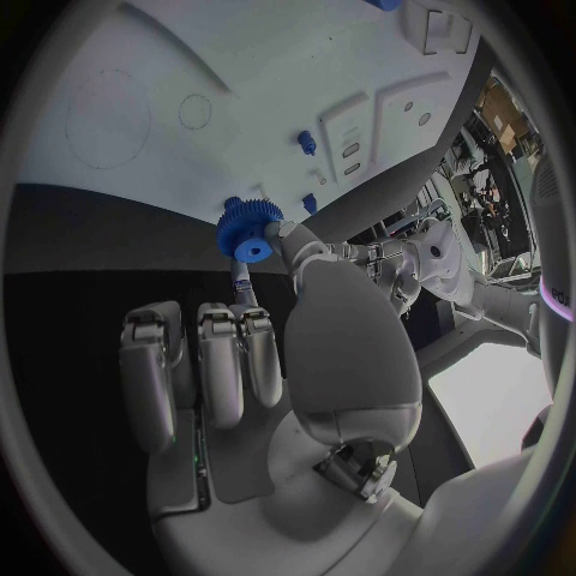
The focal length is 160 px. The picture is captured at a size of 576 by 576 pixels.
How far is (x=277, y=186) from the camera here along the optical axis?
18.7cm

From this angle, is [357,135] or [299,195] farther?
[299,195]

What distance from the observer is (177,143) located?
85 mm

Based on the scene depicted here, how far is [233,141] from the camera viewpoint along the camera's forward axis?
109mm

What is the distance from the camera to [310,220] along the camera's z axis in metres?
0.32

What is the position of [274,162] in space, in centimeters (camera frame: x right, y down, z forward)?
(-1.0, -10.4, 14.9)

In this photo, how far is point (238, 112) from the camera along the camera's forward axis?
0.09m

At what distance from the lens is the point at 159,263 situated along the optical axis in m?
0.20

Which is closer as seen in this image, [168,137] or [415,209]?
[168,137]

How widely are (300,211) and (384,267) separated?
0.16 metres

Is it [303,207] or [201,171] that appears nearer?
[201,171]

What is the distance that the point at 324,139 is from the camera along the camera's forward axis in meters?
0.14

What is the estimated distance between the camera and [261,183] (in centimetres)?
16.9

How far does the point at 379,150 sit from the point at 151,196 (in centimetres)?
27.6

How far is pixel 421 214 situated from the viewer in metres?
1.04

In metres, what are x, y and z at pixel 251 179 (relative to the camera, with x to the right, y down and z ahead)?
(-0.035, -0.093, 0.157)

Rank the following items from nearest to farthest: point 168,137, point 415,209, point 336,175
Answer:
point 168,137, point 336,175, point 415,209

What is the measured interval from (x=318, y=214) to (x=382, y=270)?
0.16 metres

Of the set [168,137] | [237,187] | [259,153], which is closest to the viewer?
[168,137]

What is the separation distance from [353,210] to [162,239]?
39.7 centimetres

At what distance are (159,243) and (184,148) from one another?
12.4 centimetres

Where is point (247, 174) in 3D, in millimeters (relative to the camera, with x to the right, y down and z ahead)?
(-37, -93, 149)

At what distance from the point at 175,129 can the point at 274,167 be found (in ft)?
0.34
